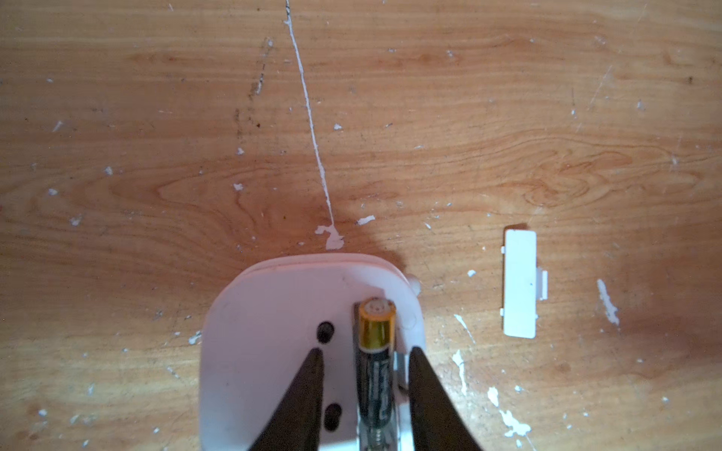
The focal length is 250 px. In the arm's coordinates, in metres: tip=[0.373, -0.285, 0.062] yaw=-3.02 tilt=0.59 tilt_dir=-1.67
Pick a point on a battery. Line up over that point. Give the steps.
Battery: pixel (375, 352)
Where the gripper would land: (365, 361)
Offset right in the picture ≈ 0.002 m
Offset up in the picture ≈ 0.006 m
Picture right, in the arm's axes = (cos(yaw), sin(yaw)) = (cos(-3.02), sin(-3.02)) = (-0.993, -0.121)
Picture up, in the arm's axes = (-sin(yaw), cos(yaw)) = (0.121, -0.993)
Move = offset right · picture right + offset up · picture up = 0.002 · (-0.993, -0.121) + 0.006 · (0.121, -0.993) = (-0.001, -0.006) m
Target = tip + move = (0.373, -0.285) + (-0.001, -0.006) = (0.372, -0.291) m
Length of the move = √((-0.001)² + (-0.006)²) = 0.006 m
Lined up before the move (within 0.02 m)? 0.006 < 0.02, so yes
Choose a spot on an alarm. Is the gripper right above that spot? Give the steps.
Alarm: pixel (274, 332)
Where the gripper would land: (365, 361)
Offset right in the picture ≈ -0.034 m
Offset up in the picture ≈ 0.010 m
Picture right, in the arm's axes = (cos(yaw), sin(yaw)) = (cos(-3.02), sin(-3.02)) = (-0.993, -0.121)
Picture up, in the arm's axes = (-sin(yaw), cos(yaw)) = (0.121, -0.993)
Move = offset right · picture right + offset up · picture up = -0.034 · (-0.993, -0.121) + 0.010 · (0.121, -0.993) = (0.035, -0.006) m
Target = tip + move = (0.373, -0.285) + (0.035, -0.006) = (0.408, -0.291) m
Length of the move = √(0.035² + (-0.006)²) = 0.036 m
Lined up (within 0.02 m)? 0.036 ≥ 0.02, so no
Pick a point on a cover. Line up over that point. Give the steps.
Cover: pixel (519, 283)
Where the gripper would land: (365, 361)
Offset right in the picture ≈ 0.095 m
Offset up in the picture ≈ 0.020 m
Picture right, in the arm's axes = (cos(yaw), sin(yaw)) = (cos(-3.02), sin(-3.02)) = (-0.993, -0.121)
Picture up, in the arm's axes = (-sin(yaw), cos(yaw)) = (0.121, -0.993)
Move = offset right · picture right + offset up · picture up = 0.095 · (-0.993, -0.121) + 0.020 · (0.121, -0.993) = (-0.092, -0.031) m
Target = tip + move = (0.373, -0.285) + (-0.092, -0.031) = (0.281, -0.316) m
Length of the move = √((-0.092)² + (-0.031)²) = 0.097 m
Lined up before the move (within 0.02 m)? 0.097 ≥ 0.02, so no
